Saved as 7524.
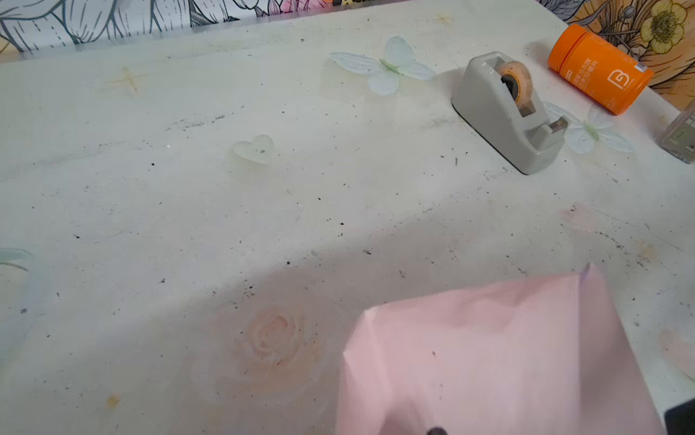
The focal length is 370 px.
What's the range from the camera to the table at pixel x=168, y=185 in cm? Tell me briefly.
30.3 cm, roughly.

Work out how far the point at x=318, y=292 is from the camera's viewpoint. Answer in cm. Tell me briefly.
Depth: 25.9 cm.

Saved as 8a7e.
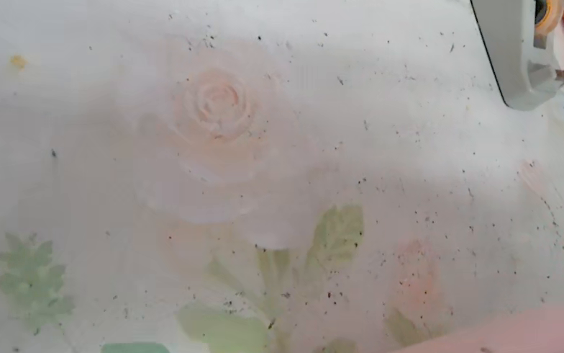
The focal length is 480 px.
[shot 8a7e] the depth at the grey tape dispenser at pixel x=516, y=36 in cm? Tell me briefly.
Looks like 38.7 cm.

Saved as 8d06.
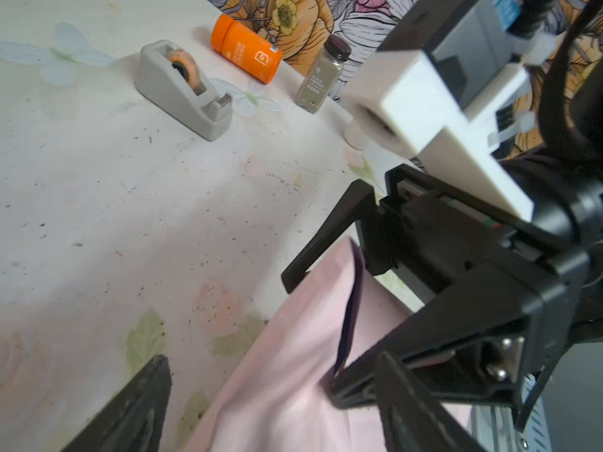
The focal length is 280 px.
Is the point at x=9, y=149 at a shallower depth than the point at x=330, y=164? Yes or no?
Yes

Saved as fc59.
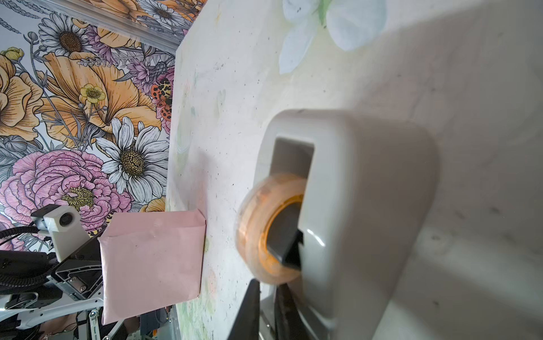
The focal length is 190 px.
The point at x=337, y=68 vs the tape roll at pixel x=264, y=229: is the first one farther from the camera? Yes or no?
Yes

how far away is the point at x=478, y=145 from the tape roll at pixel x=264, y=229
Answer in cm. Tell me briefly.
About 7.8 cm, straight-line.

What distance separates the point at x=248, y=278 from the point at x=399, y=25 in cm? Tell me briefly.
Straight line: 20.9 cm.

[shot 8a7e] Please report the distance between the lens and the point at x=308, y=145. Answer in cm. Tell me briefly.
The point at x=308, y=145 sits about 28.0 cm away.

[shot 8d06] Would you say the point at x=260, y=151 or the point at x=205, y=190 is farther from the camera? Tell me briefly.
That's the point at x=260, y=151.

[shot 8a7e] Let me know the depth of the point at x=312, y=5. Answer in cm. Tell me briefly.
The point at x=312, y=5 sits about 31.4 cm away.

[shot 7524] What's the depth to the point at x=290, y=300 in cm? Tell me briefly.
25.4 cm.

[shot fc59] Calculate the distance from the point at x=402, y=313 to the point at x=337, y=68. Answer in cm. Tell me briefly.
Estimated: 12.1 cm.

